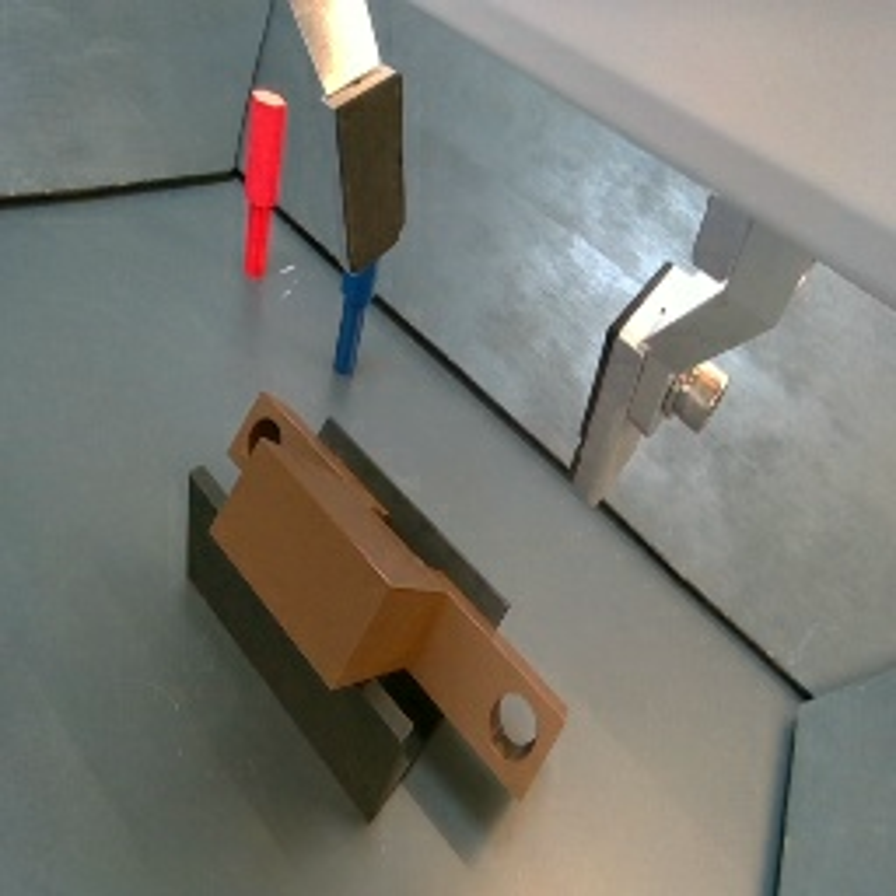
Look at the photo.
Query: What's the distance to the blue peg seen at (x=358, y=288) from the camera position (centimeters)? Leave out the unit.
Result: 35.1
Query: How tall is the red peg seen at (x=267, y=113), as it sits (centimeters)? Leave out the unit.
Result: 9.8
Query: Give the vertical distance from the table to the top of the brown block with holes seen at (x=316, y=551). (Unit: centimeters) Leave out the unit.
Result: 9.3
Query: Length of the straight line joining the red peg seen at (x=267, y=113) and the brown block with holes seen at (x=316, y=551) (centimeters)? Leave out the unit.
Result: 28.4
